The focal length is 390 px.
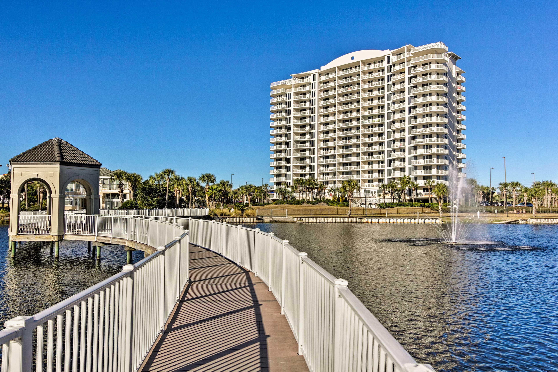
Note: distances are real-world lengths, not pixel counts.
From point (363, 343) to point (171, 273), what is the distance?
17.7ft

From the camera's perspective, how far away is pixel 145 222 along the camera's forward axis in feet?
61.2

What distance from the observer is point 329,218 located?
7081cm

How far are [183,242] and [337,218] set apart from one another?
62.7 metres

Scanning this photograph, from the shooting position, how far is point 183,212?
42.9m

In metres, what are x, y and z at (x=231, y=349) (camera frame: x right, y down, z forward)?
(-0.70, 2.39, 5.75)

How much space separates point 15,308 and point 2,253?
1644cm

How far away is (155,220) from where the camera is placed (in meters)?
17.7

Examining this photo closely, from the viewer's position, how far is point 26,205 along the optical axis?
6369 centimetres

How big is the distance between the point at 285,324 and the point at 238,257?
628 centimetres

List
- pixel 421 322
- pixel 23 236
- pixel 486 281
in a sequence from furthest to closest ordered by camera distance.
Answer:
pixel 23 236, pixel 486 281, pixel 421 322

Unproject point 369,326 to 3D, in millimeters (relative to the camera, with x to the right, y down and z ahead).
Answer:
(606, 938, 2627)

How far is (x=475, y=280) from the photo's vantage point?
18375mm

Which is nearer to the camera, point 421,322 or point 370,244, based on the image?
point 421,322

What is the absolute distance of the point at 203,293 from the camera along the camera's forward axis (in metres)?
9.25

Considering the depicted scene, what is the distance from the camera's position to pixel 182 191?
234 feet

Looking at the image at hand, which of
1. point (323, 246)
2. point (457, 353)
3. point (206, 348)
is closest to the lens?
point (206, 348)

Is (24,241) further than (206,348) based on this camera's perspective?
Yes

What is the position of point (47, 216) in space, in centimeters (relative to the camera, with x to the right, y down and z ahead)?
(-1393, 182, 2372)

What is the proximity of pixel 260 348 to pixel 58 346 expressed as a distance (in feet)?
11.3

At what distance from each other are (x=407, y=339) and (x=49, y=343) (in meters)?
9.66

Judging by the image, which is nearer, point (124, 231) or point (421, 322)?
point (421, 322)

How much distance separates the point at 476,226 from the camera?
5731 centimetres
